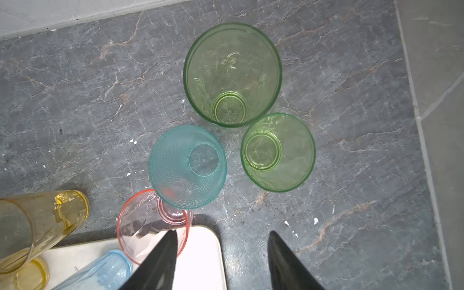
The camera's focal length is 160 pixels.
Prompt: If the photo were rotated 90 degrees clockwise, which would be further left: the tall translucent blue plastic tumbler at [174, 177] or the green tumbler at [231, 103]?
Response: the tall translucent blue plastic tumbler

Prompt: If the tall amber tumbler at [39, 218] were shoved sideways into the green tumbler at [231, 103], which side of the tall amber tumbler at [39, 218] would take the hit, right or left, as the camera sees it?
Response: right

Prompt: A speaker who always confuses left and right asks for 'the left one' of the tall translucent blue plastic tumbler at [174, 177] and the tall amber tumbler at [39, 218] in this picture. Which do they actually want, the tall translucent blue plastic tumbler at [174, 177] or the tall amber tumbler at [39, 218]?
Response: the tall translucent blue plastic tumbler

